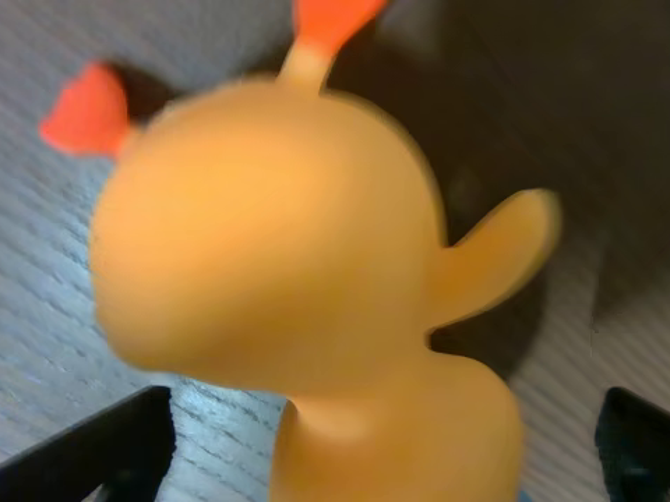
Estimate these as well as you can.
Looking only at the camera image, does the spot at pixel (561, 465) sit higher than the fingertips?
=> no
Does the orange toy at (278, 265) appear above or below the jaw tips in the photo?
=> above
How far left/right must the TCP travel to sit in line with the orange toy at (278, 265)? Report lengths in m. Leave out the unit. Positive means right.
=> -0.014
